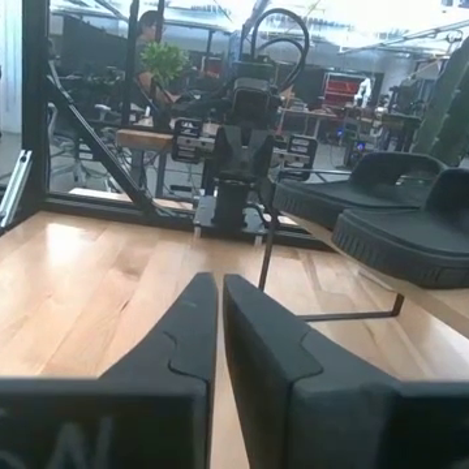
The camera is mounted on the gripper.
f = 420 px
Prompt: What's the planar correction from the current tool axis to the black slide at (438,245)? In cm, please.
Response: right 14.9 centimetres and down 4.2 centimetres

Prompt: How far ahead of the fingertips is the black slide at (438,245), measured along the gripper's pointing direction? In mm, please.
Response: ~145 millimetres

